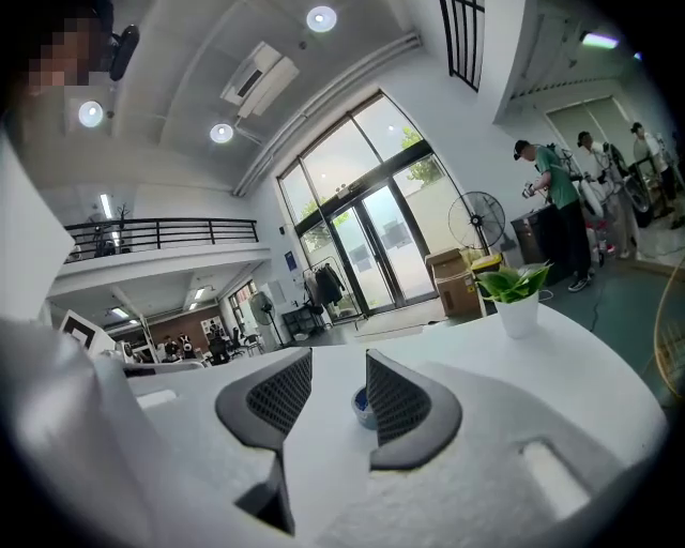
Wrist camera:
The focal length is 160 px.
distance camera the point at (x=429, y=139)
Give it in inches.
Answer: 81 inches
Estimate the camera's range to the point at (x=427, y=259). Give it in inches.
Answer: 89 inches
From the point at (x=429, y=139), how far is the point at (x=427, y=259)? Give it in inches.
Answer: 81 inches
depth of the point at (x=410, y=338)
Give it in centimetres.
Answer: 47 centimetres
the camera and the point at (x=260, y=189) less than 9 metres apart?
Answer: yes
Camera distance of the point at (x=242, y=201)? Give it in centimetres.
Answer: 445 centimetres
